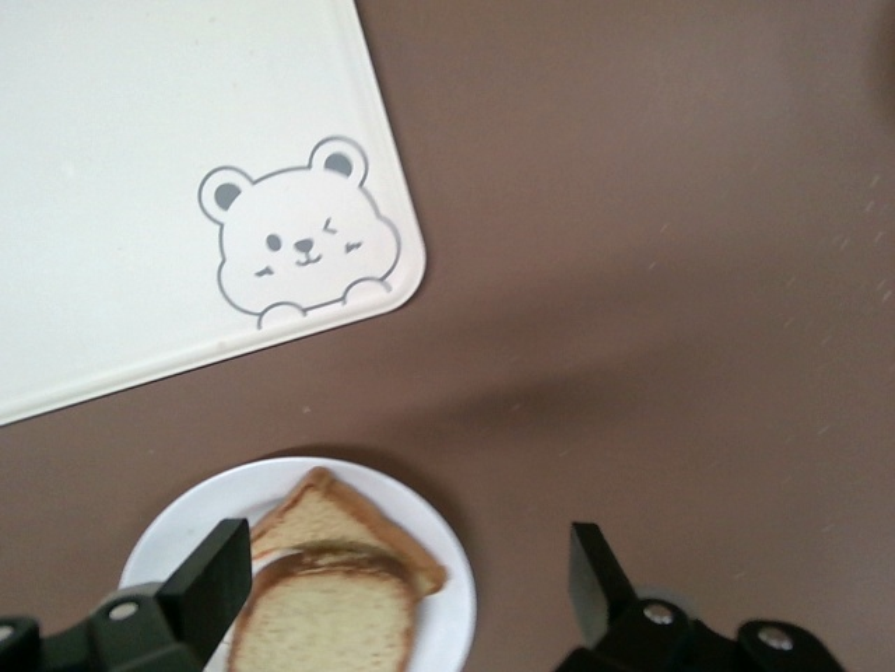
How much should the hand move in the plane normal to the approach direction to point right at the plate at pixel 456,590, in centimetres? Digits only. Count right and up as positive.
1.6, -13.0
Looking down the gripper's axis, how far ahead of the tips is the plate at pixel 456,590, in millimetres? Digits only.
182
